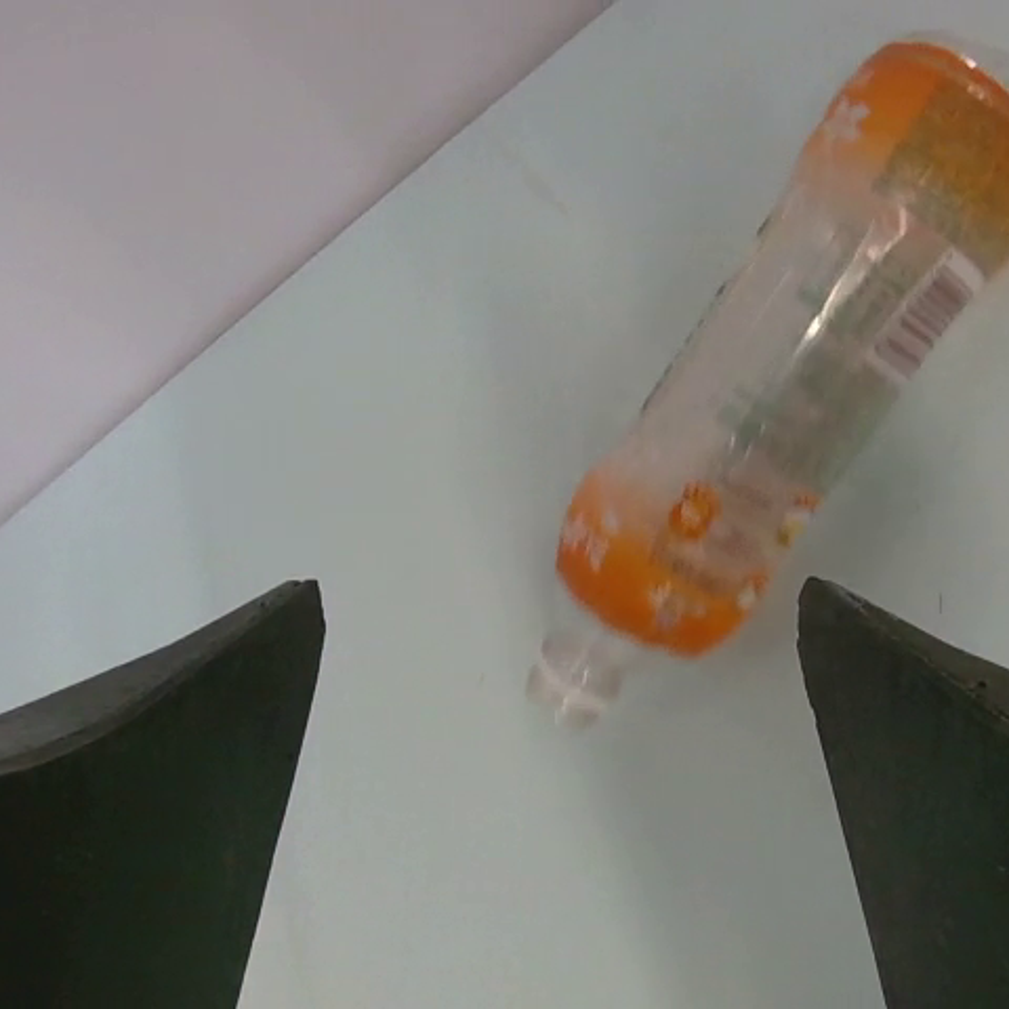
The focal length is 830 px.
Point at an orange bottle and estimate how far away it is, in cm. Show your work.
Pixel: (808, 402)
Endpoints: (698, 323), (865, 446)
Span in pixels = sqrt((865 - 698)^2 + (446 - 323)^2) = 207 px
Physical span ≈ 5.9 cm
Depth = focal length * physical span / span in pixels = 830 * 5.9 / 207 = 23.7 cm
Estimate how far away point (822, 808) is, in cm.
25.3
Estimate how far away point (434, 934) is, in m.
0.330
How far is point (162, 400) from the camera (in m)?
0.489
